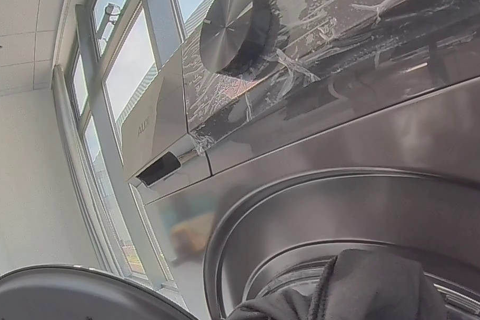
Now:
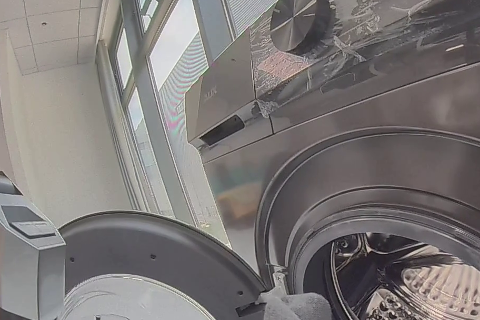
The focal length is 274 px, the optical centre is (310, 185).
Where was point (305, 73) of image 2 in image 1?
[243, 99]
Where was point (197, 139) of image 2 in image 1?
[133, 178]
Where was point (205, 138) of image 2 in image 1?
[141, 177]
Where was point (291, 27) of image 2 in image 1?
[223, 41]
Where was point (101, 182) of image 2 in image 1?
[58, 215]
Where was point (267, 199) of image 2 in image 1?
[213, 250]
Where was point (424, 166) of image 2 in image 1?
[402, 216]
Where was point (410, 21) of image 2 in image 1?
[379, 22]
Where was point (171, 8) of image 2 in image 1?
[127, 31]
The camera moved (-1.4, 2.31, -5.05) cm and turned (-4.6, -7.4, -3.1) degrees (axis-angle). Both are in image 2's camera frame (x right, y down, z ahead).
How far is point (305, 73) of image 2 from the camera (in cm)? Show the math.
Match in image 1: (243, 99)
Lens distortion: too large to triangulate
Depth ~ 21.7 cm
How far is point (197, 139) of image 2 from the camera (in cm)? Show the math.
Match in image 1: (133, 178)
Lens distortion: too large to triangulate
Depth ~ 39.2 cm
